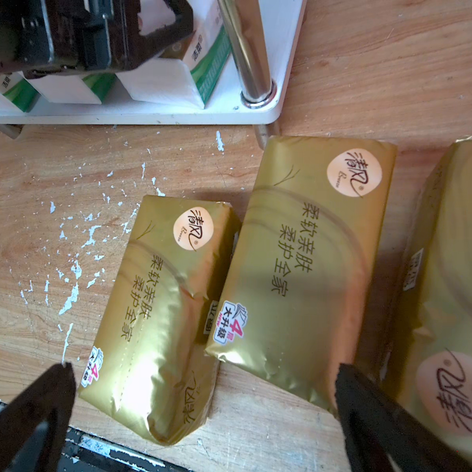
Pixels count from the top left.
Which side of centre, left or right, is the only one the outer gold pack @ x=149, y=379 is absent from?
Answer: Right.
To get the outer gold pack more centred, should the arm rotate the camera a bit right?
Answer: No.
